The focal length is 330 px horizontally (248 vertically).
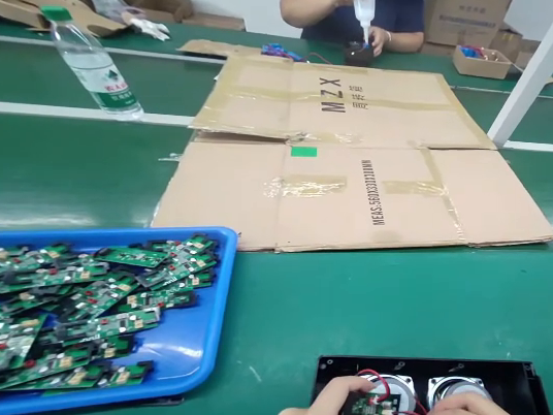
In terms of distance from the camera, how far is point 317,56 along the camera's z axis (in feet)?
3.503

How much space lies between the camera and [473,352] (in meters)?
0.337

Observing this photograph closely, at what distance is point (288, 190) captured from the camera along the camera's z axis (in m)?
0.593

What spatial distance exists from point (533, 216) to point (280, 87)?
2.437 feet

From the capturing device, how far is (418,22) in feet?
4.039

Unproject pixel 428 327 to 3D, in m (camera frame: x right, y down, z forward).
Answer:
(0.183, 0.204, 0.372)

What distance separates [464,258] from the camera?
44.9 centimetres

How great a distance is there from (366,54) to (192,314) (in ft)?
3.454

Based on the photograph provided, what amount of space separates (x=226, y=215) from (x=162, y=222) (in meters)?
0.085

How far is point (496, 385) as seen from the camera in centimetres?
29.8

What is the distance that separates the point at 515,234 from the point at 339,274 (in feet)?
1.031

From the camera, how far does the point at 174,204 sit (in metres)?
0.593

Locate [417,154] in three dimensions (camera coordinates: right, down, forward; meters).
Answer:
(0.289, -0.155, 0.653)

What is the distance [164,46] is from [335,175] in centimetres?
85.0

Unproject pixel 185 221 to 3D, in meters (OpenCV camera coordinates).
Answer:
(-0.122, 0.029, 0.560)

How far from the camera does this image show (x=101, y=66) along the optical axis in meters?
0.731

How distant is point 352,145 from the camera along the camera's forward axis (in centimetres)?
68.3

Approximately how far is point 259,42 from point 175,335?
131.2 centimetres
